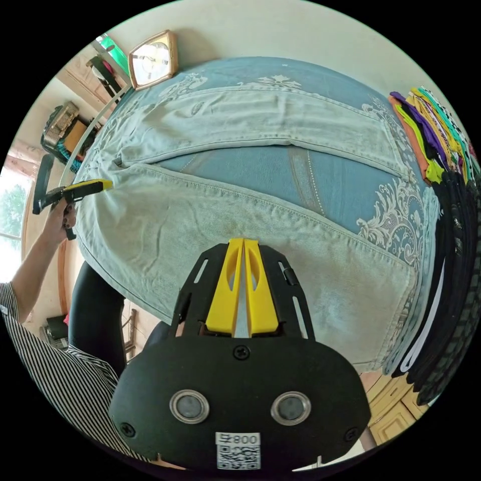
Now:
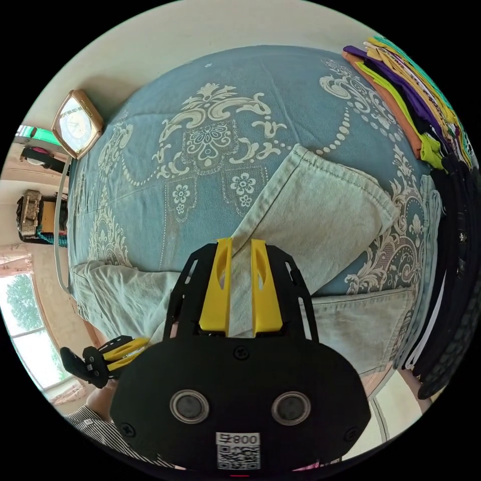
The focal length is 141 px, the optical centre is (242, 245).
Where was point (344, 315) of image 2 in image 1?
[355, 257]
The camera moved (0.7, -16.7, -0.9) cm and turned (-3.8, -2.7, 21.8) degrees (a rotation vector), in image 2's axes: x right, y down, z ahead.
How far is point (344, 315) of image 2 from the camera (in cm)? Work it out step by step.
Match in image 1: (355, 257)
Lens distortion: too large to triangulate
Depth by eye ≈ 16.9 cm
